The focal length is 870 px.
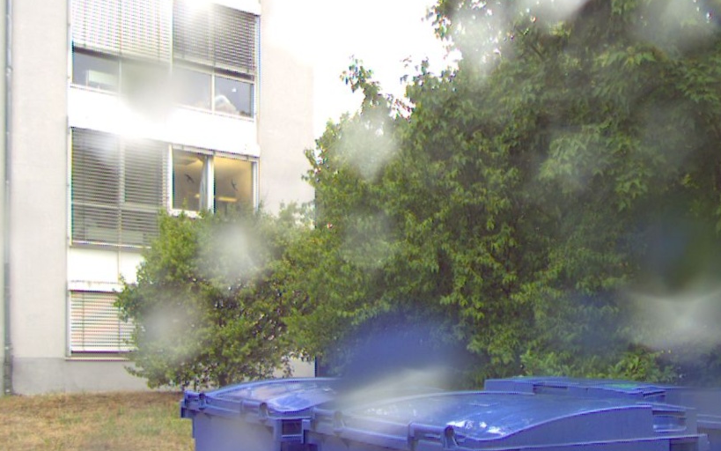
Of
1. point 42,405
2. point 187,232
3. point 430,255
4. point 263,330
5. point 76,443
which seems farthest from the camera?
point 263,330

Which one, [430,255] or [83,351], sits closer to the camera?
[430,255]

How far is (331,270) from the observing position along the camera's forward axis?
10.1m

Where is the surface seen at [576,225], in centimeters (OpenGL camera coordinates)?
(207, -2, -852)

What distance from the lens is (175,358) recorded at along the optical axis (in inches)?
576

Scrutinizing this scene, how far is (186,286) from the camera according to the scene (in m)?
13.5

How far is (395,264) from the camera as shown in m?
8.71

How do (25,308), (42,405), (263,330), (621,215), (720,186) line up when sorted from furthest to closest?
(25,308), (263,330), (42,405), (621,215), (720,186)

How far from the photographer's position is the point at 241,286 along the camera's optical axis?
43.4 ft

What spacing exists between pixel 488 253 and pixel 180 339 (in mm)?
5578

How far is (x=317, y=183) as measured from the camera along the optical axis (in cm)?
942

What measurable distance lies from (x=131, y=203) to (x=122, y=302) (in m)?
4.00

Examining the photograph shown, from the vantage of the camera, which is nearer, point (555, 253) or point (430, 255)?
point (555, 253)

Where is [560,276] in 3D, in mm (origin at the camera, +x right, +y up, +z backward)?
(1876, -464, -8274)

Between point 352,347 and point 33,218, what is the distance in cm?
951

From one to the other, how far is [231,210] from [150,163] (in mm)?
4642

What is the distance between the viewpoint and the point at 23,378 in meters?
16.1

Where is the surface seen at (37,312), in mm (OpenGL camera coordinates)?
(-6228, -1586, -16392)

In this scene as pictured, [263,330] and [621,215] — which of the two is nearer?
[621,215]

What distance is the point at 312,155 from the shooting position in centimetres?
1027

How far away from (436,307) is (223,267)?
5.92 meters

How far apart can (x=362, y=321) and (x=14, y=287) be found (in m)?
9.17

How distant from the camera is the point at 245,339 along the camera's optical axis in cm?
1332
